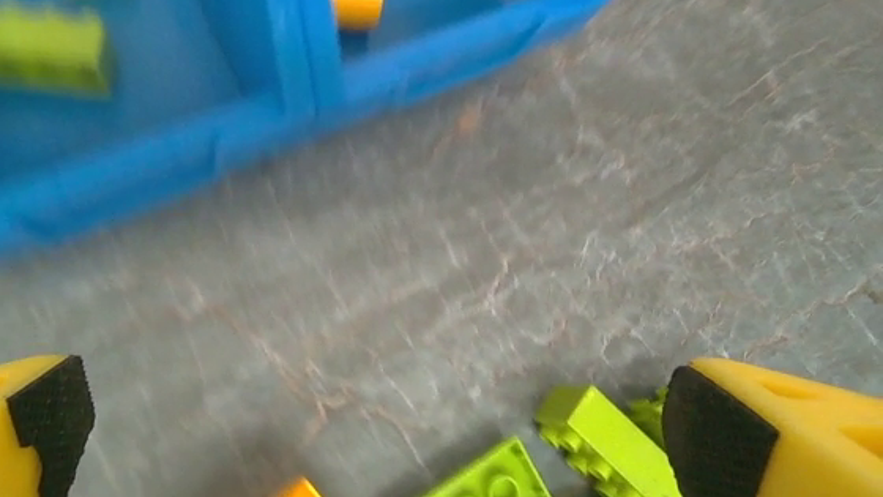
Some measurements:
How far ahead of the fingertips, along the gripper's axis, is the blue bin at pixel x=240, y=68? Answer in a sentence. For the fingertips to be even with the blue bin at pixel x=240, y=68, the arm must advance 19.8 cm.
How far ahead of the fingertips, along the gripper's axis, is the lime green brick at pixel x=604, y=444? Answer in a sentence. For the fingertips to be even with the lime green brick at pixel x=604, y=444, the arm must advance 10.1 cm.
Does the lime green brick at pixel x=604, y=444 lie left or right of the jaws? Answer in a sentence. In this image, the lime green brick at pixel x=604, y=444 sits on the gripper's right.
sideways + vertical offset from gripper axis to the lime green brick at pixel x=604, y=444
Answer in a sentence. To line the gripper up with the lime green brick at pixel x=604, y=444 in its own frame, it should move 8.9 cm right and 13.5 cm down.
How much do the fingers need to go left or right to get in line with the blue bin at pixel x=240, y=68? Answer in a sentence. Measured left/right from the fingertips, the blue bin at pixel x=240, y=68 sits 6.3 cm left.
